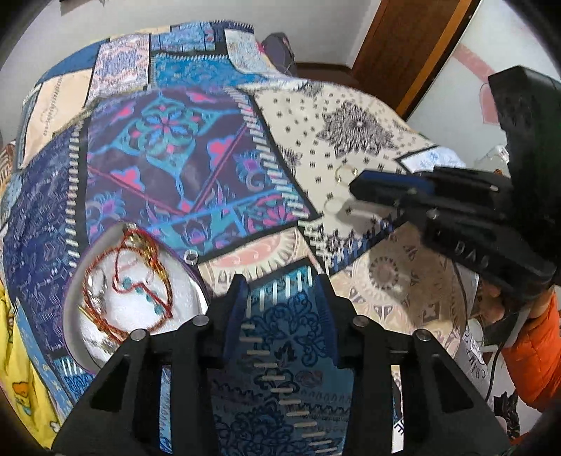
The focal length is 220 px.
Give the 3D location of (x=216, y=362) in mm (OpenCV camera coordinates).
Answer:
(-22, 46, 60)

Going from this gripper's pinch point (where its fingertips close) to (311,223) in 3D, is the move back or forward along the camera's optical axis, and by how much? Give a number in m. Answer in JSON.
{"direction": "forward", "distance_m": 0.058}

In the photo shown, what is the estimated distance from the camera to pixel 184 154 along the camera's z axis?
177mm

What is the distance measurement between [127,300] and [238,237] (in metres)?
0.094

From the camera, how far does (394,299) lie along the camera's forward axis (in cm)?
15.4

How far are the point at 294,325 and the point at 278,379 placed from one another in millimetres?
40

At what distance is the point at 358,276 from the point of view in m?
0.167

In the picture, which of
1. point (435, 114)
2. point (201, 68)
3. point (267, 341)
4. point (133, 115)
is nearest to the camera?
point (267, 341)

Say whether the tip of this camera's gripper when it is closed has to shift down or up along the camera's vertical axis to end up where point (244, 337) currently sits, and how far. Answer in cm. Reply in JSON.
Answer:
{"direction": "down", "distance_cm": 3.8}

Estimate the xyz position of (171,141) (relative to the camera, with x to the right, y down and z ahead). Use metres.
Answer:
(-0.104, -0.080, 0.175)

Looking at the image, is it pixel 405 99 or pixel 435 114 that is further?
pixel 405 99

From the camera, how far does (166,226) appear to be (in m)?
0.152

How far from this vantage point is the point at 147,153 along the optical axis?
0.165m

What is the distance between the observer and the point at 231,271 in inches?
5.85

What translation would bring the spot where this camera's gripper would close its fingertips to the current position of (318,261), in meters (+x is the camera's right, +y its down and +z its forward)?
(0.030, -0.006, 0.041)

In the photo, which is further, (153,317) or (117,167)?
(117,167)

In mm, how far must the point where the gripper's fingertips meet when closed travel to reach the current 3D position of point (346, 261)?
69

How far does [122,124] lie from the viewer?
16.2cm

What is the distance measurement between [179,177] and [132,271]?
96 mm

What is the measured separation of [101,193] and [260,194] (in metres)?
0.151

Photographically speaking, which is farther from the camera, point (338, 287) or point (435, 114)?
point (435, 114)

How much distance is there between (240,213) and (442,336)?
0.725 feet

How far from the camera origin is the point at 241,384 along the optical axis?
0.105m

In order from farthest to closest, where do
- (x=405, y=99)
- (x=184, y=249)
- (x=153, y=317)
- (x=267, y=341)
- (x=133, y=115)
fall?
(x=405, y=99)
(x=133, y=115)
(x=184, y=249)
(x=267, y=341)
(x=153, y=317)

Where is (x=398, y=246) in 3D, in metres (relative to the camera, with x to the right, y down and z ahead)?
(0.104, 0.018, 0.172)

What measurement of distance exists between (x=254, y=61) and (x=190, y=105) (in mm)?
459

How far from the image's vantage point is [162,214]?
0.509ft
